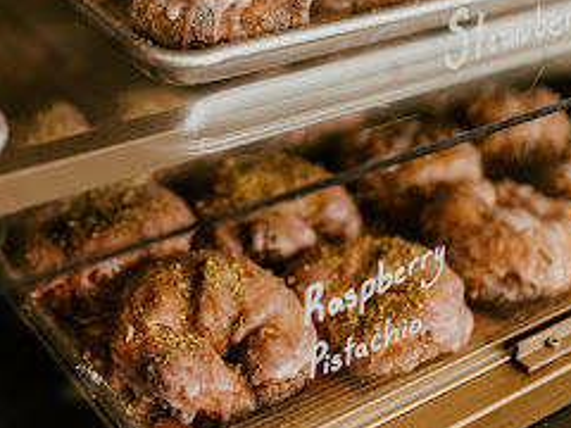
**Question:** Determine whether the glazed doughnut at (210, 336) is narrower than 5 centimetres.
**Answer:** No.

